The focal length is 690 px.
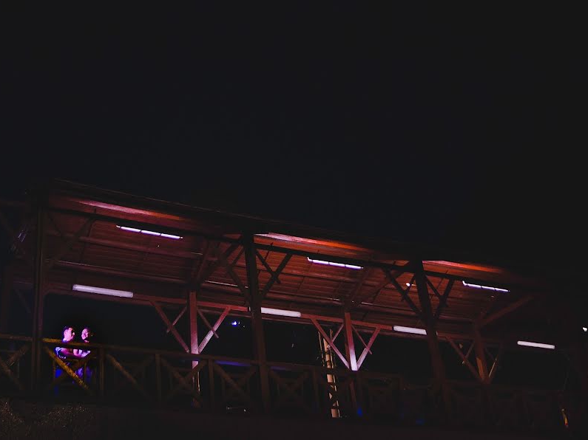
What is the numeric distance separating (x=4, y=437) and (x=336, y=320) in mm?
9272

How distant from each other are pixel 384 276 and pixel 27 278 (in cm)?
771

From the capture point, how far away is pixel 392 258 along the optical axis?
47.3ft

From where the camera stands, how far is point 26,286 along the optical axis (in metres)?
14.3

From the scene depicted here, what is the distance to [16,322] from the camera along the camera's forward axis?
1551 centimetres

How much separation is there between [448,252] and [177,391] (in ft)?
21.1

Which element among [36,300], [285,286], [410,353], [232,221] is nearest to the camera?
[36,300]

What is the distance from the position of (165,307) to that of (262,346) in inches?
177

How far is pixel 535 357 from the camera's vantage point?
21.7m

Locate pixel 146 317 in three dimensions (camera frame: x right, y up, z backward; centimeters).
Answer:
(-387, -257, -1798)

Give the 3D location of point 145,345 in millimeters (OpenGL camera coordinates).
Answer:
(-3843, -3242, -17762)

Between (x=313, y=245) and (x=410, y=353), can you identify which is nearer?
(x=313, y=245)

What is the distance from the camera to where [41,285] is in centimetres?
1063

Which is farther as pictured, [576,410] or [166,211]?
[576,410]

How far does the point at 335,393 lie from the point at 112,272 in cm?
565

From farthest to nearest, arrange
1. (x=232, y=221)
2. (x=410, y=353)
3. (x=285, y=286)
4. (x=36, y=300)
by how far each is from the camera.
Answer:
(x=410, y=353) → (x=285, y=286) → (x=232, y=221) → (x=36, y=300)

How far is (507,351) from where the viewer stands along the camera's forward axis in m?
20.3

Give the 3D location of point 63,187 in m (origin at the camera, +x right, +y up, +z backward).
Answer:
(-3.79, 0.53, -11.32)

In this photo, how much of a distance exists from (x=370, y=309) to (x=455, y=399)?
455 centimetres

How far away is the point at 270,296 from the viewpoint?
53.4 feet

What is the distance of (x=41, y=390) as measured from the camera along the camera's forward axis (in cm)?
974

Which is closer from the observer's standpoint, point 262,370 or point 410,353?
point 262,370

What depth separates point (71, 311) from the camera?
1633 cm
